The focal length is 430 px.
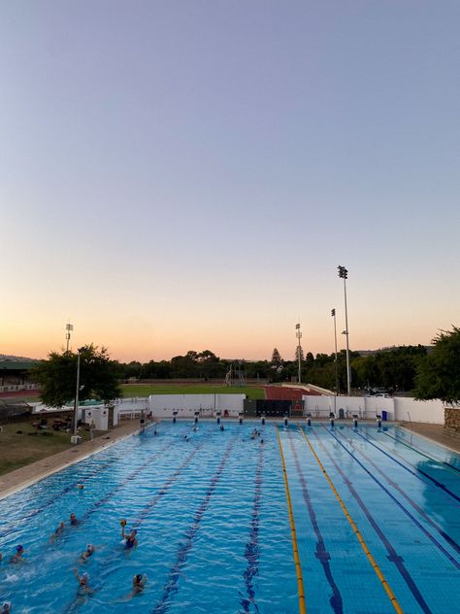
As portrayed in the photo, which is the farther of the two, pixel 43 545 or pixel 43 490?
pixel 43 490

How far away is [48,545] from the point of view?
14.4m

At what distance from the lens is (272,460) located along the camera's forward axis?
27219 millimetres

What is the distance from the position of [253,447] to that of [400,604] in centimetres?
2172

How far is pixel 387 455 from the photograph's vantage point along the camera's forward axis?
2894cm

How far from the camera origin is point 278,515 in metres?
17.3

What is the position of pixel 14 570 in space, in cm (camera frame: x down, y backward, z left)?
(754, -1241, 618)

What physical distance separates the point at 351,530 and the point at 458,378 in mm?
21475

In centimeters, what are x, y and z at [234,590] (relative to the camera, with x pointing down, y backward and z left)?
(763, -1170, -12)

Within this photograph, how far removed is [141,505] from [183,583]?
697 centimetres

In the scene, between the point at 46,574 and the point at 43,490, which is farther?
the point at 43,490

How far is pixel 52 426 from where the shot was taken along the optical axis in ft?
109

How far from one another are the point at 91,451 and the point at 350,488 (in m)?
16.2

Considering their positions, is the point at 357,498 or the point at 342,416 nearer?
the point at 357,498

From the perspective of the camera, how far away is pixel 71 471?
75.9ft

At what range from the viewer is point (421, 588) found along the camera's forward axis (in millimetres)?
11414

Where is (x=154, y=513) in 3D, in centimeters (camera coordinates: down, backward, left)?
(837, -1761, 305)

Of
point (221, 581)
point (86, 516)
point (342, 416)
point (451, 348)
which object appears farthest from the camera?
point (342, 416)

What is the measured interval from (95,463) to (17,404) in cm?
1315

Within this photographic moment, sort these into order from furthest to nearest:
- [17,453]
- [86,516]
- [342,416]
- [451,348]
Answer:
[342,416] → [451,348] → [17,453] → [86,516]

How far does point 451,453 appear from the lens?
93.0ft

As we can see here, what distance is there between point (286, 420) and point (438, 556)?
29.6 meters

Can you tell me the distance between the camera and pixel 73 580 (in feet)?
39.4
